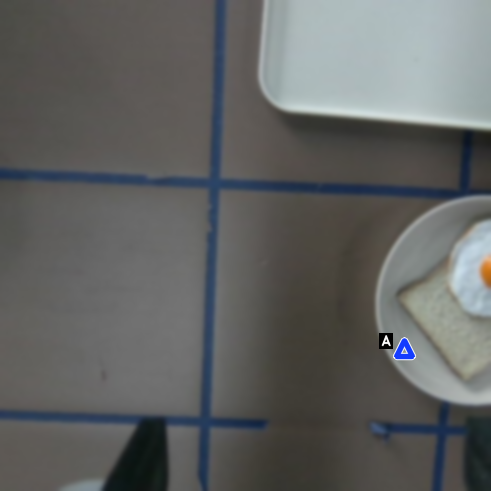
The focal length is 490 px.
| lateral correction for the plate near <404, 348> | right |
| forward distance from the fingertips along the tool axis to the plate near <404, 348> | 30.7 cm |
